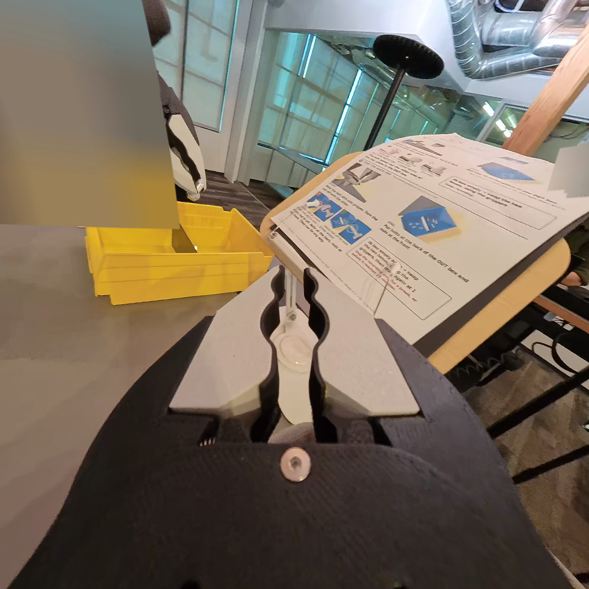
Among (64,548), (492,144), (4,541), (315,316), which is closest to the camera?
(64,548)

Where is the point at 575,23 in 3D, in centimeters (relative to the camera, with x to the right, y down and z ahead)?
(208.9, -201.4, 183.8)

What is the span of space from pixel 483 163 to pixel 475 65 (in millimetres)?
3434

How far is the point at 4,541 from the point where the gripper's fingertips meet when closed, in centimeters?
30.1

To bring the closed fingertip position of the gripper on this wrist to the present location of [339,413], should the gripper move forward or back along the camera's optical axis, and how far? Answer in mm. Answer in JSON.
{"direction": "back", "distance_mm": 83}

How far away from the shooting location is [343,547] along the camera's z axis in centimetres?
4.0

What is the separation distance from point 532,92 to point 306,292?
4.177 metres

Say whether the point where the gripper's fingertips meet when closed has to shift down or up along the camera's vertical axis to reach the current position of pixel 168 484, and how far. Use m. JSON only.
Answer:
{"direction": "down", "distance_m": 0.051}

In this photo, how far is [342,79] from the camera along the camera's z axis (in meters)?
4.980

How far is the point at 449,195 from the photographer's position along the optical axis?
12.57 inches

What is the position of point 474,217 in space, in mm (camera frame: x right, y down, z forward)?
(212, -90, 292)

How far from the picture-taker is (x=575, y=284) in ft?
4.511

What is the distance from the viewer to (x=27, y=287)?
36.7 centimetres

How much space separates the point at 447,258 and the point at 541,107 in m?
2.489

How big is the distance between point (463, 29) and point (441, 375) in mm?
3496

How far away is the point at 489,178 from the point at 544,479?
2.640 meters

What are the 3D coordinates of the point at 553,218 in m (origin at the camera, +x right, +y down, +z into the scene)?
(0.277, -0.081, 0.264)

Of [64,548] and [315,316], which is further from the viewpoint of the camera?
[315,316]

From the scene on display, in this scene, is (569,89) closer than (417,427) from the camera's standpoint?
No

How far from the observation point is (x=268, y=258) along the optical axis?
49.4cm

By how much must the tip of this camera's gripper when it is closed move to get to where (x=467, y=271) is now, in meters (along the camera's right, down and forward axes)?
(0.186, -0.010, 0.113)

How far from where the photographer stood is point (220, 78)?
14.228 ft

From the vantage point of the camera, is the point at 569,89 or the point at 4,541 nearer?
the point at 4,541

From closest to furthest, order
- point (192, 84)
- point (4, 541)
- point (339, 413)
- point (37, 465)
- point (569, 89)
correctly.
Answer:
point (339, 413), point (4, 541), point (37, 465), point (569, 89), point (192, 84)

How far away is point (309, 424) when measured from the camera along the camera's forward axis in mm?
333

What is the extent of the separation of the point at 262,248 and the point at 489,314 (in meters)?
0.406

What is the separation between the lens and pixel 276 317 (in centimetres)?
10.6
